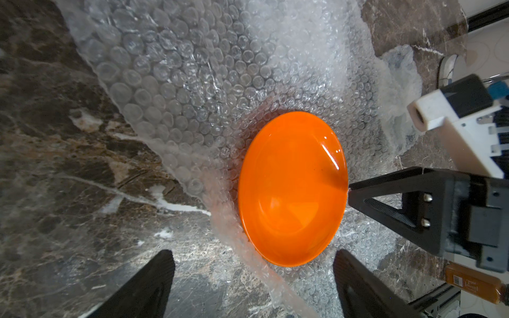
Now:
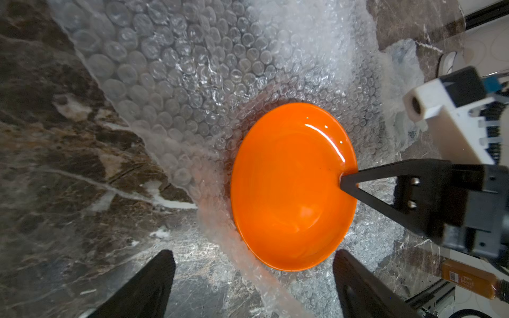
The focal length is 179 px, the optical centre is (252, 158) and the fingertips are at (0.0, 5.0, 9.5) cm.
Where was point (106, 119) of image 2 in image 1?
[115, 129]
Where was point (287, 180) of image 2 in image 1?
[288, 184]
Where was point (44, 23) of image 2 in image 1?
[62, 46]
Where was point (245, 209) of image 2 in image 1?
[251, 212]
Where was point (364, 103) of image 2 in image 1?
[362, 107]
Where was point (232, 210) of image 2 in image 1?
[239, 214]
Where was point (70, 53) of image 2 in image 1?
[85, 73]
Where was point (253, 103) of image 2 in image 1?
[254, 114]
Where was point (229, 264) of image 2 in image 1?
[228, 264]
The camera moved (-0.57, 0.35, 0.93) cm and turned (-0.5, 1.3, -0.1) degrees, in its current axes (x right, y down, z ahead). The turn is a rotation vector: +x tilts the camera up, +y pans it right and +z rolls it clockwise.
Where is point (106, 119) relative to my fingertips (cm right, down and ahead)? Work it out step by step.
Match in image 1: (115, 129)
Lens distortion: small
Corrected for the turn = (115, 129) rotated by (0.5, -1.3, 0.1) degrees = (108, 127)
Shift in y = 127 - 119 = 8 px, too small to triangulate
Estimated depth ≈ 11.3 cm
Right of the camera = (x - centre x) * depth / focal length = (106 - 252) * 11.3 / 179 = -9.2 cm
Down from the camera = (y - centre y) * depth / focal length = (119 - 158) * 11.3 / 179 = -2.5 cm
Offset = (right, down, depth) - fingertips = (-9.2, -2.5, 11.3) - (0.0, 5.0, 9.5) = (-9.2, -7.5, 1.8) cm
Between the fingers? no
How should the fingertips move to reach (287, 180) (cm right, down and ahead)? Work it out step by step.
Match in image 1: (288, 184)
Lens distortion: small
Corrected for the turn = (288, 184) rotated by (0.5, -1.3, 0.1) degrees = (284, 182)
Shift in x = 284 - 287 = -3 px, too small to triangulate
Estimated depth ≈ 17.9 cm
Right of the camera ≈ 3.6 cm
Down from the camera ≈ 2.0 cm
Offset = (right, down, depth) - fingertips = (3.6, 2.0, 17.9) - (0.0, 5.0, 9.5) = (3.6, -3.0, 8.4) cm
Between the fingers? no
